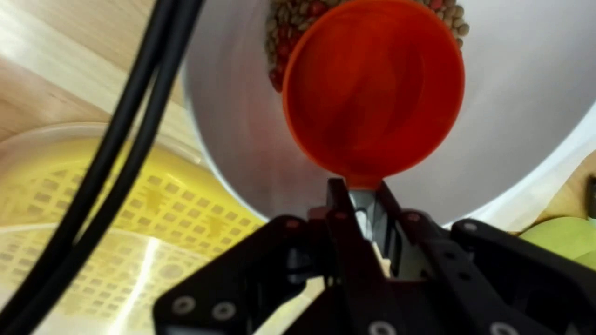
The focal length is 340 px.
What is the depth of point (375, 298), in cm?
7.8
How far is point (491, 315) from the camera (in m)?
0.073
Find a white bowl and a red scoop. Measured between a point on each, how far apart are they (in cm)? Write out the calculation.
White bowl: at (521, 93), depth ~ 17.0 cm
Red scoop: at (372, 93), depth ~ 18.4 cm
Offset in the image plane ~ 7.1 cm
Depth offset = 18.4 - 17.0 = 1.4 cm
Total distance = sqrt(offset in the image plane**2 + depth offset**2) = sqrt(7.1**2 + 1.4**2) = 7.2 cm
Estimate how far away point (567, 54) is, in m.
0.152
